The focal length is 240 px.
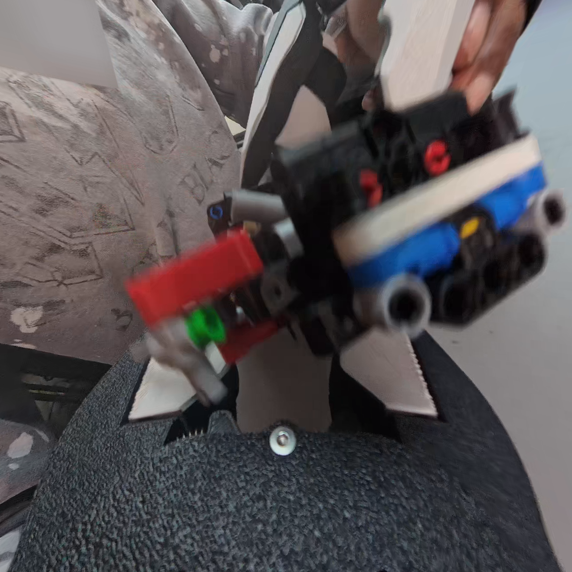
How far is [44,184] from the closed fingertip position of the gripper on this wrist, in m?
0.189

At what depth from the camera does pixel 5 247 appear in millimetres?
167

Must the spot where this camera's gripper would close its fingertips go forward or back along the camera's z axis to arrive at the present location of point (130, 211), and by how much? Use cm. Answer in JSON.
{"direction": "forward", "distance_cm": 6.0}

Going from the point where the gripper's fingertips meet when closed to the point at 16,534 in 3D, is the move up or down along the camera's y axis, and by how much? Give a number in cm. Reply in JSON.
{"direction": "down", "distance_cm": 17.2}

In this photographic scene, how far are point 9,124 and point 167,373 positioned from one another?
0.225 metres

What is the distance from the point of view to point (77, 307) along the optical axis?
199mm

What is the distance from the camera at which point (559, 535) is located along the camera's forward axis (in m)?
0.096

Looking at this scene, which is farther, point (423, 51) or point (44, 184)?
point (44, 184)

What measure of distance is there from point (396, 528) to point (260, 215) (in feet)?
0.253

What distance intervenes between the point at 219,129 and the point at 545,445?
356mm

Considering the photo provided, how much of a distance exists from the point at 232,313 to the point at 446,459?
0.202ft

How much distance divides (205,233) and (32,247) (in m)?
0.133

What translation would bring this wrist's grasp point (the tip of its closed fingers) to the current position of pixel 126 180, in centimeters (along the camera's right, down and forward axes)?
(-13.9, -7.7, 5.7)

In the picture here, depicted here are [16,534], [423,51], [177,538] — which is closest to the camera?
[177,538]

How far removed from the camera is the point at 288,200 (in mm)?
59

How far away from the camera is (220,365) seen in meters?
0.074

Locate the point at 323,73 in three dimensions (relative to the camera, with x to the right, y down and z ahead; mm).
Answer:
(22, -124, 140)

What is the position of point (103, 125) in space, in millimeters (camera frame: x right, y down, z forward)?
(-150, -132, 197)

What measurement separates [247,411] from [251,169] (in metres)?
0.182

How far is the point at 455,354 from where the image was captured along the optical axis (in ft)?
0.465

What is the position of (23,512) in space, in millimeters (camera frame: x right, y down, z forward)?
(-176, 152, 161)

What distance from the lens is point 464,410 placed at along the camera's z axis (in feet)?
0.201

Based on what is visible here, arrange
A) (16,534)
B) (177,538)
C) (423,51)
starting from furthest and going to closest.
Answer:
(16,534), (423,51), (177,538)

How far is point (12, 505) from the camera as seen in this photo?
16.1cm

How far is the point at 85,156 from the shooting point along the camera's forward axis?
191mm

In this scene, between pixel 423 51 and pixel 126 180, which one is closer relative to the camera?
pixel 423 51

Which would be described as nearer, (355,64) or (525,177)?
(525,177)
